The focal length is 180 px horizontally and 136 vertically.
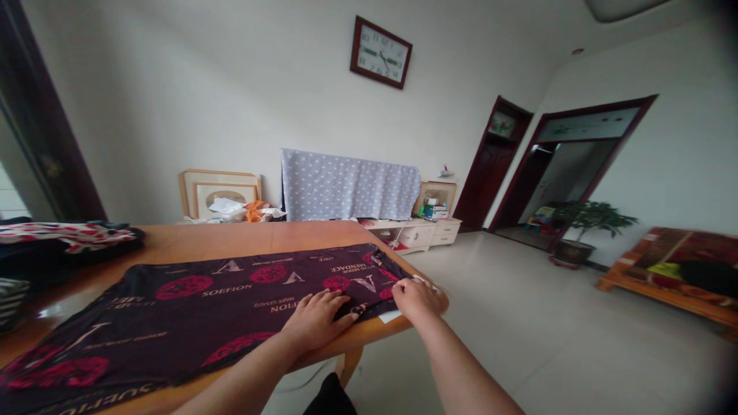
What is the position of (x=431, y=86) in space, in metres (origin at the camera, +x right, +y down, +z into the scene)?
(0.599, -1.662, 1.828)

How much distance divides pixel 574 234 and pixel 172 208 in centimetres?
433.6

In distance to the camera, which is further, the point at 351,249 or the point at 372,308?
the point at 351,249

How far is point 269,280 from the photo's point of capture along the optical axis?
1.601 ft

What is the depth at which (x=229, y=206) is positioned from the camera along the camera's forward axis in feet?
4.74

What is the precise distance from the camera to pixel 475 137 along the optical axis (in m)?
2.38

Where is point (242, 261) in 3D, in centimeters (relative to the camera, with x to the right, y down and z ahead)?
(-40.3, 20.2, 57.8)

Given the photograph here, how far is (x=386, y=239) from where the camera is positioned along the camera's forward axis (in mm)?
2159

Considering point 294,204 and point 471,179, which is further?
point 471,179

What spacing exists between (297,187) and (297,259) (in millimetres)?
1012

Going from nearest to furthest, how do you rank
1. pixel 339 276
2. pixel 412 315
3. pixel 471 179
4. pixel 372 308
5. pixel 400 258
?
1. pixel 412 315
2. pixel 372 308
3. pixel 339 276
4. pixel 400 258
5. pixel 471 179

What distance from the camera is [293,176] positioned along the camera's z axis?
1.39 m

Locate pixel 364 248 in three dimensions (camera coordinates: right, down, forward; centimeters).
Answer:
(-2.5, 18.8, 72.0)

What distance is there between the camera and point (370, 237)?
0.88m

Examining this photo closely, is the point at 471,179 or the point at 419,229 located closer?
the point at 419,229

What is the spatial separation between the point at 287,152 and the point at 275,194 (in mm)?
546

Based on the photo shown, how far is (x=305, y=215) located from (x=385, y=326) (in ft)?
4.58

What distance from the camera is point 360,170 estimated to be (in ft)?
5.30

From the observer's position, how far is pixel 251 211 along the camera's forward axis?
139.8 centimetres

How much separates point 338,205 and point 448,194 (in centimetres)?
177.2

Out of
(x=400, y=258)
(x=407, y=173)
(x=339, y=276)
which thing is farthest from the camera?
(x=407, y=173)

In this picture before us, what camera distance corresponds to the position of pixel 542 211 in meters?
4.21

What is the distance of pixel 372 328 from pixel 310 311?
0.14 m
